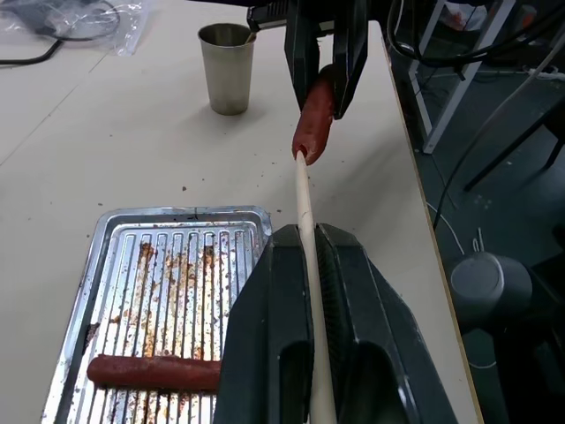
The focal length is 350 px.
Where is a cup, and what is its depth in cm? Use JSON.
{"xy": [227, 66], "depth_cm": 37.5}
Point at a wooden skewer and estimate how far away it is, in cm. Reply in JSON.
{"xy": [305, 203], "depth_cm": 10.9}
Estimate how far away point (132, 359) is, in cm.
21.0
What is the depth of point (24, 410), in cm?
19.9
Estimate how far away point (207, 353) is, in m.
0.228
